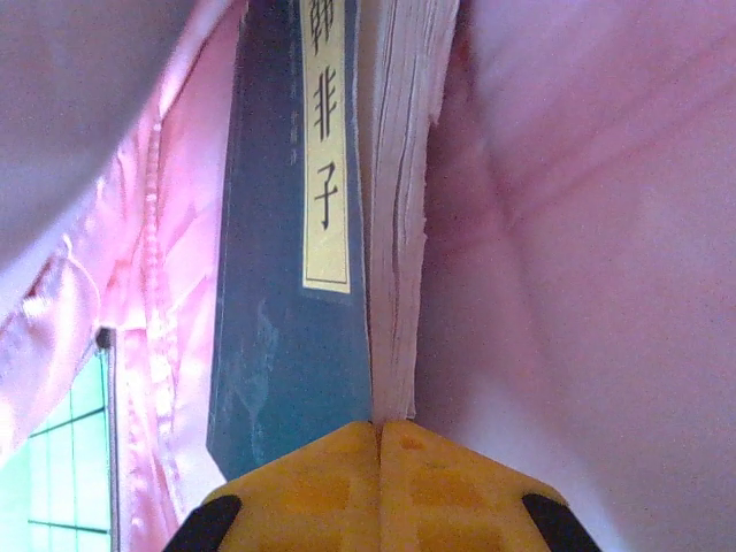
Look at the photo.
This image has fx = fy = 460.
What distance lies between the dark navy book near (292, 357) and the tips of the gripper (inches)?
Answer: Around 1.9 inches
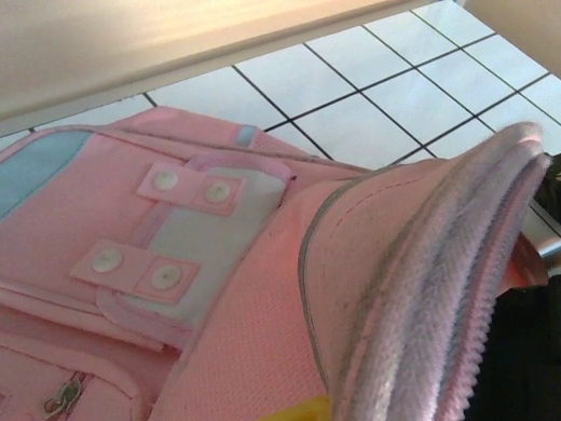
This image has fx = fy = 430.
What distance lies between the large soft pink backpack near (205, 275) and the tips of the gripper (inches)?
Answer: Around 8.2 inches
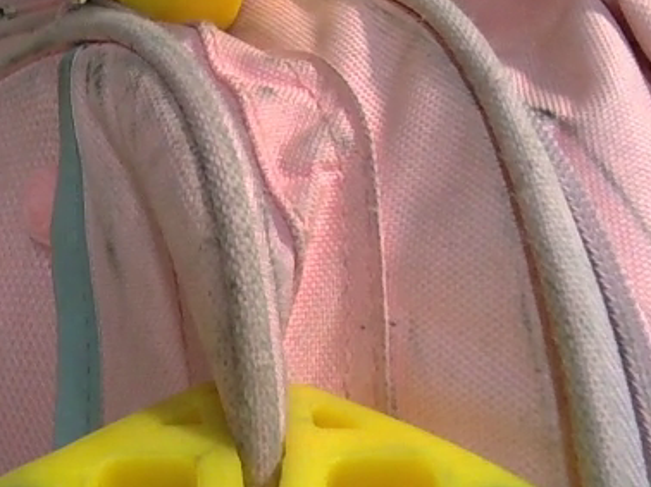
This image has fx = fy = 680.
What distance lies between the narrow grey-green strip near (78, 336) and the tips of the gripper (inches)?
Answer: Around 1.4 inches
